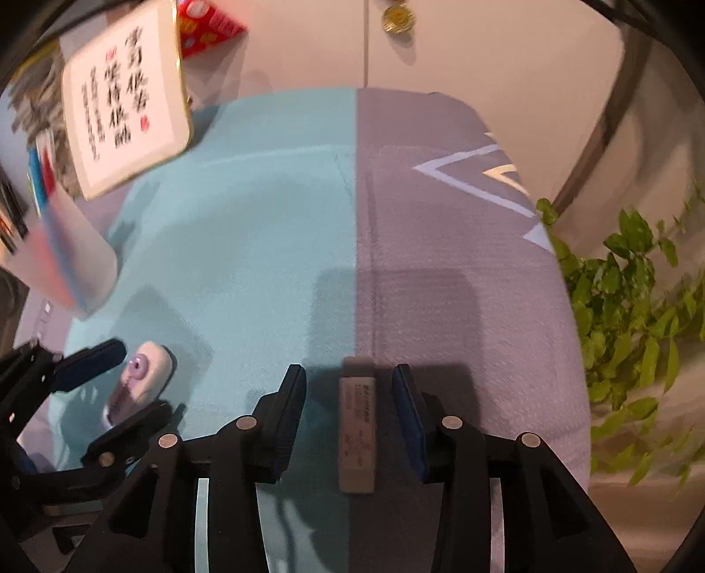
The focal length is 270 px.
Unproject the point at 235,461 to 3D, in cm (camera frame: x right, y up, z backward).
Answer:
(-3.0, -4.3, -5.9)

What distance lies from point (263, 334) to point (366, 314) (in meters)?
0.058

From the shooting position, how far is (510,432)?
0.113 metres

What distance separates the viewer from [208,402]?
125 mm

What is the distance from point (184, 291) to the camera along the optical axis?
156 mm

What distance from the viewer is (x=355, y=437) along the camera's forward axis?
0.358ft

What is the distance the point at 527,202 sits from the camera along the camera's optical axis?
18.7 cm

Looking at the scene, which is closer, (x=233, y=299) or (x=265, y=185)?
(x=233, y=299)

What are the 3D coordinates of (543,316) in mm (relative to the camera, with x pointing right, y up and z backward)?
(124, -10, -142)

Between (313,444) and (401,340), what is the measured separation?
0.070 meters

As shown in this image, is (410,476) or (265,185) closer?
(410,476)

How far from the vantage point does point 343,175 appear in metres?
0.199

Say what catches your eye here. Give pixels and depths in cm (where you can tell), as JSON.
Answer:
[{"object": "green plant", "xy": [638, 318]}, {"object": "printed sleeve", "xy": [358, 433], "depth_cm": 11.0}]

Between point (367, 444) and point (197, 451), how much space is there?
0.235 ft

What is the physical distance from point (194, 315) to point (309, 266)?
0.260 ft

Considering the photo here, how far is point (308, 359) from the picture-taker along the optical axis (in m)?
0.136

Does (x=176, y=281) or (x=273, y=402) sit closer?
(x=273, y=402)

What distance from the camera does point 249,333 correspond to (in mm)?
143
